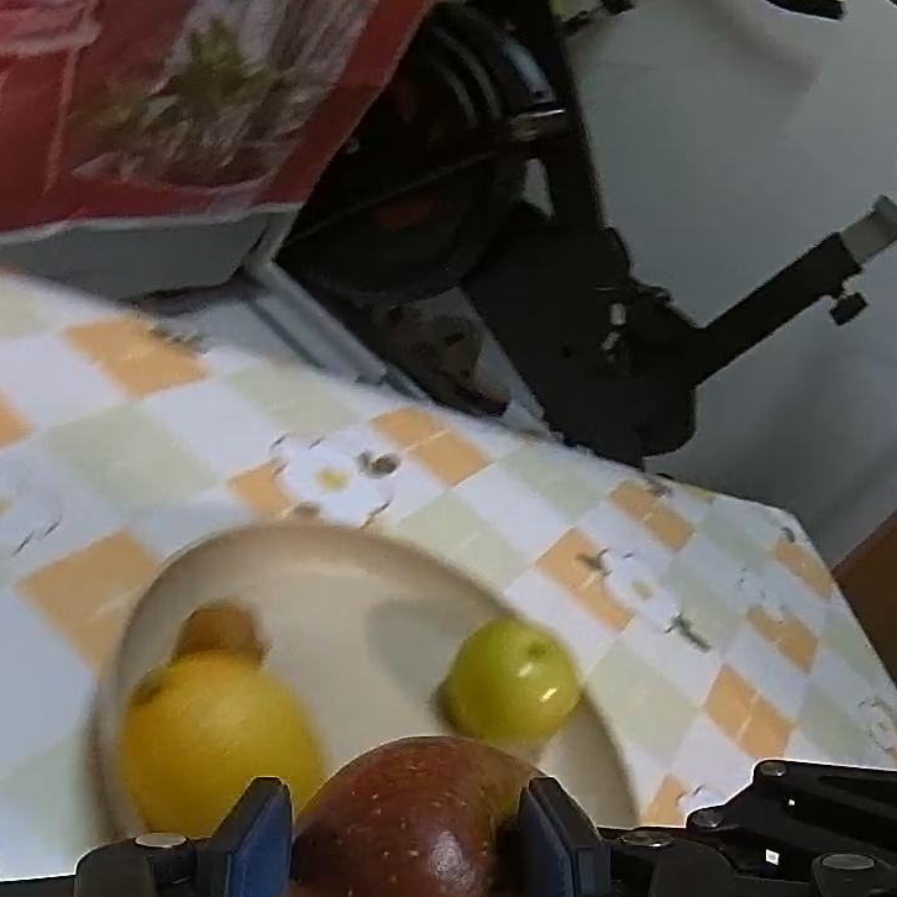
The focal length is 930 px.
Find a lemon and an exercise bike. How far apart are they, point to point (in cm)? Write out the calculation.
Lemon: pixel (209, 720), depth ≈ 22.3 cm
Exercise bike: pixel (421, 208), depth ≈ 128.4 cm
Difference across the image ≈ 59.3 cm
Depth difference = 128.4 − 22.3 = 106.1 cm
Total distance = √(difference across the image² + depth difference²) = √(59.3² + 106.1²) = 121.5 cm
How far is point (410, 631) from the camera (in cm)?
35.5
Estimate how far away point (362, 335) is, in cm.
142.5
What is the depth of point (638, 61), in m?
1.295
